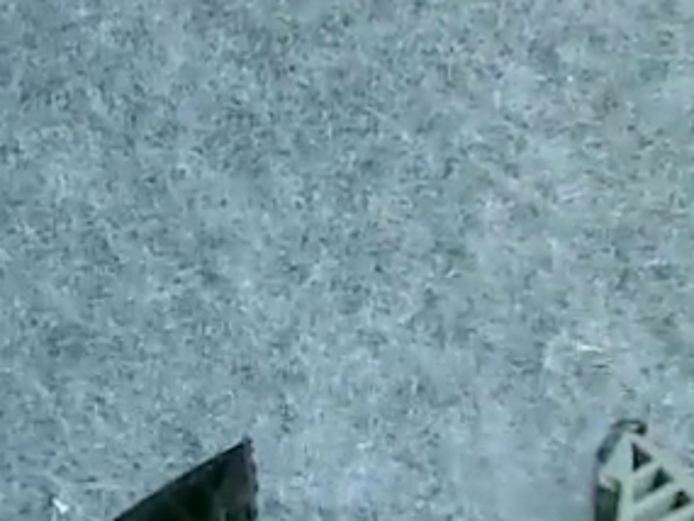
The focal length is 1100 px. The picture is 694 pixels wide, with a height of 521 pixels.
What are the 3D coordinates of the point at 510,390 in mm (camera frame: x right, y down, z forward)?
(27, 22, 182)

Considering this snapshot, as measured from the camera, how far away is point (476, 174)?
18.4cm

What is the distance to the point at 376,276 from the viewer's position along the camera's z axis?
182mm

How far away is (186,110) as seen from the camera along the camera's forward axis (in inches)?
7.16

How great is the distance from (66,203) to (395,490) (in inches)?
2.83

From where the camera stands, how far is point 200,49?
18.2 centimetres

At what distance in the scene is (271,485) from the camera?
0.18m

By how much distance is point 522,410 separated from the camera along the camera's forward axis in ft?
0.60

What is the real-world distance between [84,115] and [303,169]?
3.7 cm

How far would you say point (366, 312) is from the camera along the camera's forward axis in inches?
7.16

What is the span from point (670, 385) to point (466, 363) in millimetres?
34

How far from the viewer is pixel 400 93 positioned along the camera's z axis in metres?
0.18

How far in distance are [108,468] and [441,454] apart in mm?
55

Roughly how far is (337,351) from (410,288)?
0.02 metres

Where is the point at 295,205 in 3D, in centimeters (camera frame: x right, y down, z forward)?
(-0.8, -0.9, 18.2)

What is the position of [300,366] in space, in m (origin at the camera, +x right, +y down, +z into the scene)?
(-0.008, 0.018, 0.181)

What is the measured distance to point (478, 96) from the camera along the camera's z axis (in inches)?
7.26

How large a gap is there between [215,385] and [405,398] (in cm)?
3.2
